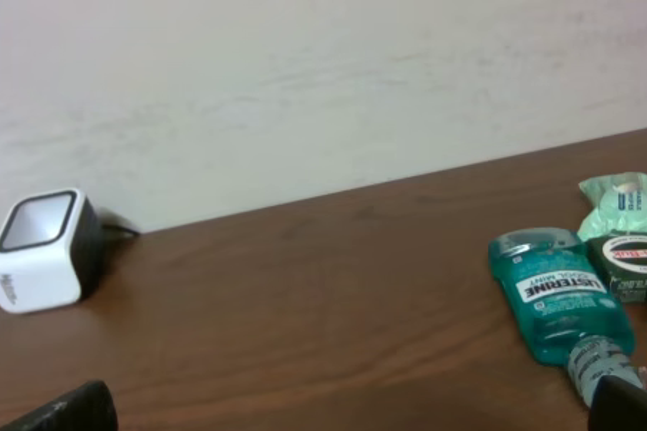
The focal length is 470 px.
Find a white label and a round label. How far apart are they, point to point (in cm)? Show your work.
White label: pixel (561, 281), depth ≈ 33.5 cm
Round label: pixel (641, 252), depth ≈ 36.7 cm
Difference across the image ≈ 8.2 cm
Depth difference = 36.7 − 33.5 = 3.2 cm
Distance = √(difference across the image² + depth difference²) = √(8.2² + 3.2²) = 8.8 cm
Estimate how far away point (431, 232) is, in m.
0.49
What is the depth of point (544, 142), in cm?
63.4
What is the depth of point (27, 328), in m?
0.45
